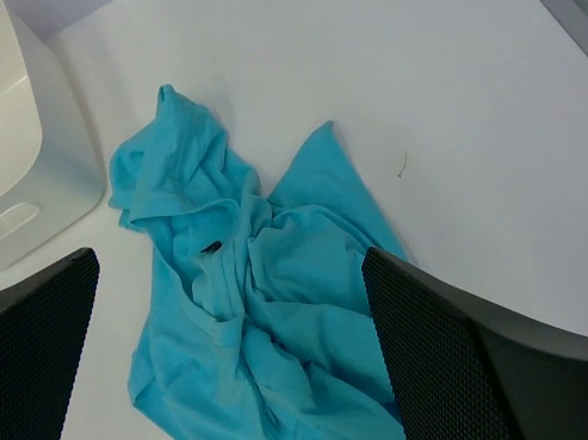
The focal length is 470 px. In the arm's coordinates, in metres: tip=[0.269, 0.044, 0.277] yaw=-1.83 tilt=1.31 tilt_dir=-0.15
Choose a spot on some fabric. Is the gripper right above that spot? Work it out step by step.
Fabric: pixel (258, 364)
Where the gripper would land: (349, 340)
Offset right in the image: about -0.060 m
Offset up in the image: about -0.016 m
Image right, in the arm's axes = (cos(yaw), sin(yaw)) = (cos(-1.83), sin(-1.83)) = (-0.256, -0.967)
Image up, in the arm's axes = (-sin(yaw), cos(yaw)) = (0.967, -0.256)
Move = offset right * image right + offset up * image up = -0.060 * (-0.256, -0.967) + (-0.016) * (0.967, -0.256) = (0.000, 0.062) m
New position = tip + move = (0.269, 0.044) + (0.000, 0.062) = (0.269, 0.106) m
Distance to move = sqrt(0.000^2 + 0.062^2) = 0.062 m
Lined up (within 0.02 m)? 0.062 >= 0.02, so no
